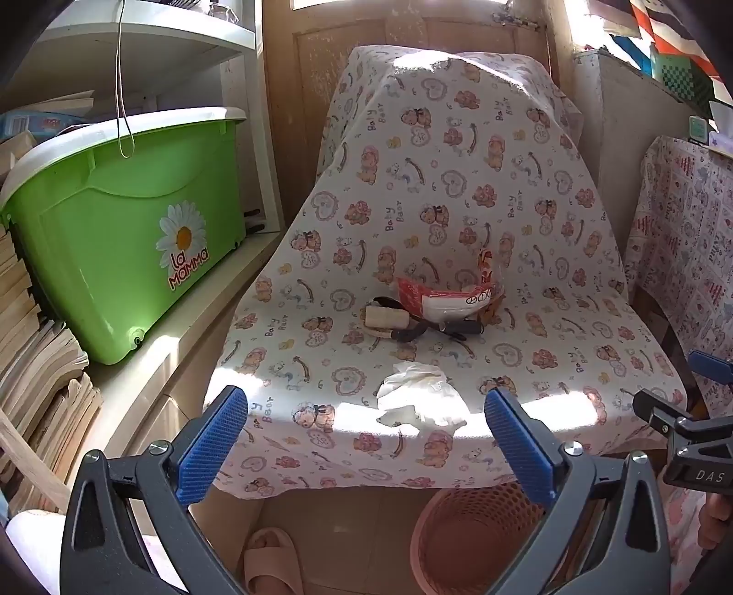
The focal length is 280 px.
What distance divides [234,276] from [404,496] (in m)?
0.554

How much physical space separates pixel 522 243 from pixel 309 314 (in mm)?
306

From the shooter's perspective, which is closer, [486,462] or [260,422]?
[486,462]

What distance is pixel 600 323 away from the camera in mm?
287

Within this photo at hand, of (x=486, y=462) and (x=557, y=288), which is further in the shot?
(x=557, y=288)

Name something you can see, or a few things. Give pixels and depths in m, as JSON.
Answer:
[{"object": "crumpled white tissue", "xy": [419, 401], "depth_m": 0.223}]

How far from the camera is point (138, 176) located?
226 millimetres

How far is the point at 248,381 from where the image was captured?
264mm

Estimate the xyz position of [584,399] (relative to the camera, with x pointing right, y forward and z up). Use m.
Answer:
(0.216, 0.202, -0.092)

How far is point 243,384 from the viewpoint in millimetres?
261

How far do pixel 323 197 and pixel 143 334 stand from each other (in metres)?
0.297

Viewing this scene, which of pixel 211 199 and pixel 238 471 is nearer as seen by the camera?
pixel 238 471

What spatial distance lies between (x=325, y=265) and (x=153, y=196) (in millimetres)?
253

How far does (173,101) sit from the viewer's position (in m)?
0.416

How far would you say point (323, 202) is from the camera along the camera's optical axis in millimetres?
319

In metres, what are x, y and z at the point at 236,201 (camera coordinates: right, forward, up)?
(-0.247, 0.477, 0.202)

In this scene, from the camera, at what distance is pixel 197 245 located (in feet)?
1.243

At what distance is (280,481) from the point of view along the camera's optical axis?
332 mm
